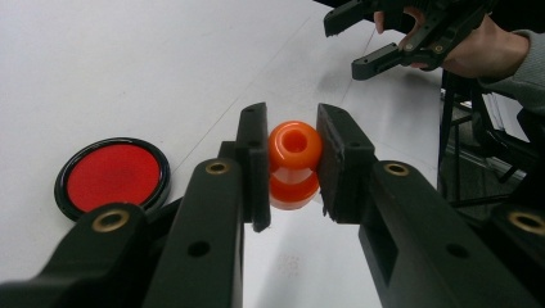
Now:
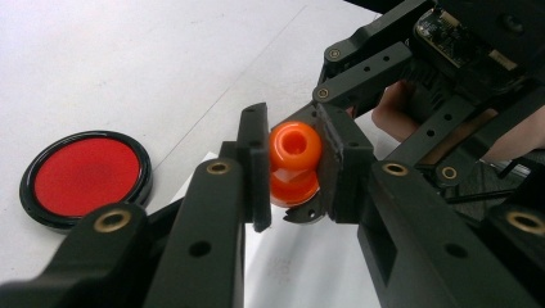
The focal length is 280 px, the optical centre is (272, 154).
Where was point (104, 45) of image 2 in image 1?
[122, 57]
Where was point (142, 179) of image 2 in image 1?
[162, 182]
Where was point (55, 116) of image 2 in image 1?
[81, 123]
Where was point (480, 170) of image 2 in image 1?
[481, 174]
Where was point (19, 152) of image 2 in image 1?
[51, 156]
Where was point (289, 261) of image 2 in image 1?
[296, 257]
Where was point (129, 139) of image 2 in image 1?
[149, 145]
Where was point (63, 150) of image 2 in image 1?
[91, 155]
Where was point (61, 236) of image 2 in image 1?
hidden
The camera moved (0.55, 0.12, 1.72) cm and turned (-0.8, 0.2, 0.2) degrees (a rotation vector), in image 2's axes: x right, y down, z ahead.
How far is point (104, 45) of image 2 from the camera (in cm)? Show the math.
Match in image 1: (122, 57)
Lens distortion: small
Without the rotation = (122, 57) rotated by (0.8, -0.2, -0.2) degrees = (120, 53)
Disparity in x = 120 - 104 = 16 px
Pixels from centre = 120 - 272 = -152 px
Depth = (focal length · move right - pixels from centre · move ahead) / disparity = (280 · 0.55 - (-152) · 1.72) / 16 = (154 - (-261.44)) / 16 = 415.44 / 16 = 26.0 cm
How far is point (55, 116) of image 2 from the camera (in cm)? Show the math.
Match in image 1: (81, 123)
Lens distortion: small
Without the rotation = (81, 123) rotated by (0.8, -0.2, -0.2) degrees = (79, 120)
Disparity in x = 79 - 55 = 24 px
Pixels from centre = 79 - 272 = -193 px
Depth = (focal length · move right - pixels from centre · move ahead) / disparity = (280 · 0.55 - (-193) · 1.72) / 24 = (154 - (-331.96)) / 24 = 485.96 / 24 = 20.2 cm
